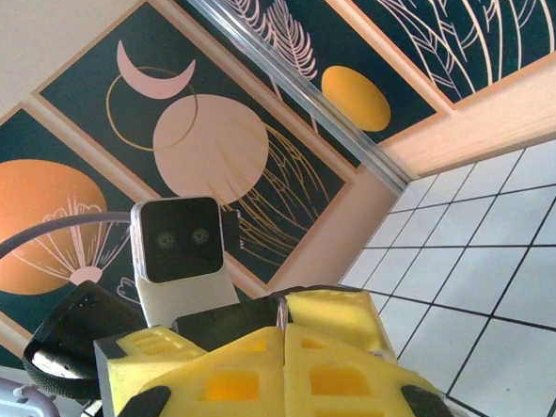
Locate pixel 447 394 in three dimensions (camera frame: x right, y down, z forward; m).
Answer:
(0.176, 0.194, 0.383)

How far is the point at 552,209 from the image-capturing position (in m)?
0.45

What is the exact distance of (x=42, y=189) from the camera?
0.72 m

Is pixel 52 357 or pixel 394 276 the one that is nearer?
pixel 52 357

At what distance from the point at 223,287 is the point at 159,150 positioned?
65.3 centimetres

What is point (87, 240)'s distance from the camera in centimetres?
73.1

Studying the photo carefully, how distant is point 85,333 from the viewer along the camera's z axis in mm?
222

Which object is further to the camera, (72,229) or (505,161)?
(72,229)

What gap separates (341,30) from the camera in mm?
674

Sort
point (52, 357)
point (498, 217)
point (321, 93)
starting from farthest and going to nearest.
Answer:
point (321, 93) > point (498, 217) > point (52, 357)

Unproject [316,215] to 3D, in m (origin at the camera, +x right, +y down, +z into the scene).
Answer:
(0.089, 0.015, 0.863)

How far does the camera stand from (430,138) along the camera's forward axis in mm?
749

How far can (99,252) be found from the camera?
0.73 m

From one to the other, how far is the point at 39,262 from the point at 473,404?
0.74 meters

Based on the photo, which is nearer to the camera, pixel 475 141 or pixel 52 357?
pixel 52 357

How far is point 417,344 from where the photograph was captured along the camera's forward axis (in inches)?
18.64

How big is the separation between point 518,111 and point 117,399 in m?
0.66

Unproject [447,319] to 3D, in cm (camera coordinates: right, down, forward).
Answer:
(21.1, 13.8, 46.0)

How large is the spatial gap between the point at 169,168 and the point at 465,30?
1.927ft

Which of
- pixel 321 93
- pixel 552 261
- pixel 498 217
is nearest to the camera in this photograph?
pixel 552 261

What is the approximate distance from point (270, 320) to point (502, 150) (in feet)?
1.99

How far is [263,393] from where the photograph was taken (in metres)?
0.06

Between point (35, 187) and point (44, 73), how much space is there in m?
0.23
